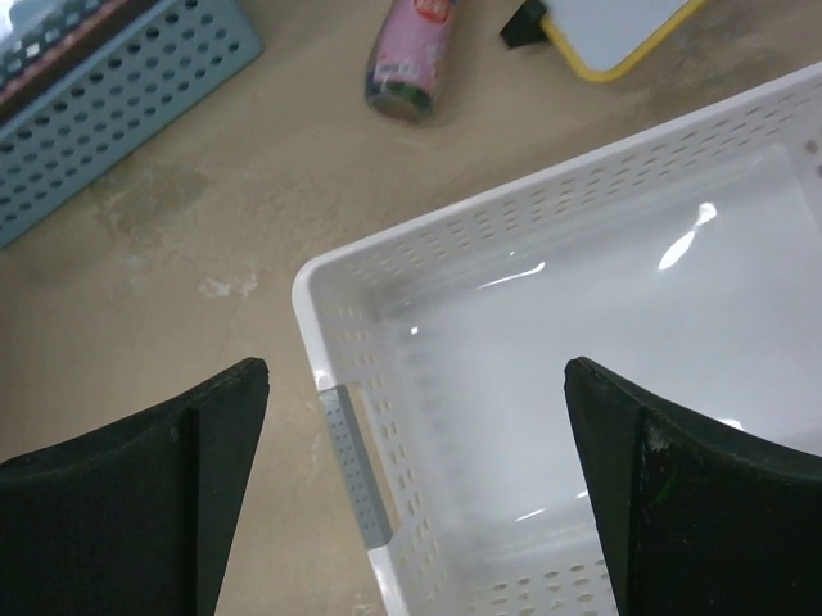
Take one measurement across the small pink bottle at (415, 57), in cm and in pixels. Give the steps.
True span ≈ 4.1 cm
Opposite edges: (373, 49), (441, 63)
Apparent span = √((441 − 373)² + (63 − 49)²) = 69 px
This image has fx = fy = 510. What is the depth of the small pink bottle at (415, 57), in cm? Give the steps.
Depth = focal length × true span ÷ apparent span = 510 × 4.1 ÷ 69 = 30.3 cm
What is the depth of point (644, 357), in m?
0.298
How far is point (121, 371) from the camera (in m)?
0.367
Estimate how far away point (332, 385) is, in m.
0.249
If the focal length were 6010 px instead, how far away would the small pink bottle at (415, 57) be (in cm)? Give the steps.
Depth = focal length × true span ÷ apparent span = 6010 × 4.1 ÷ 69 = 357.1 cm
